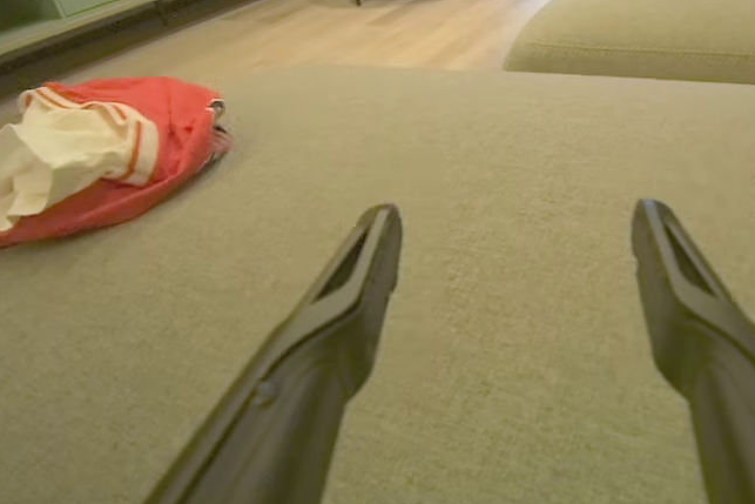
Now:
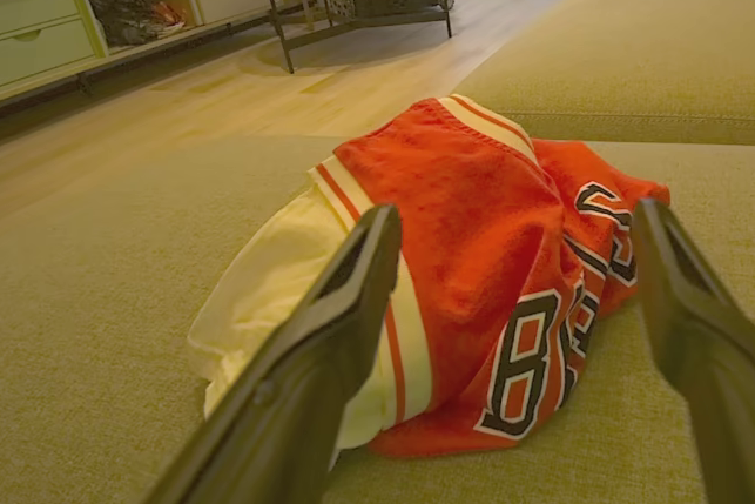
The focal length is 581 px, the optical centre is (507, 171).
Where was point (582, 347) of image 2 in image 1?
hidden
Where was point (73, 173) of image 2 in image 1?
hidden
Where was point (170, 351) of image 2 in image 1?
[235, 288]
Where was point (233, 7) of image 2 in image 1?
out of view
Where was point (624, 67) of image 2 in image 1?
[719, 1]
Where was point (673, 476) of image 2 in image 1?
out of view
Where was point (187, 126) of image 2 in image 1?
[257, 55]
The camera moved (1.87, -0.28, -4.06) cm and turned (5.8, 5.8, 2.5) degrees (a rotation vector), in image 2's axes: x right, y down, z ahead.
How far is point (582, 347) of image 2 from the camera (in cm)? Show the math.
Same point in image 1: hidden, so can't triangulate
Depth by eye ≈ 27.0 cm
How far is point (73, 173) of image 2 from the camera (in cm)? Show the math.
Same point in image 1: hidden, so can't triangulate
Depth by eye ≈ 162.7 cm
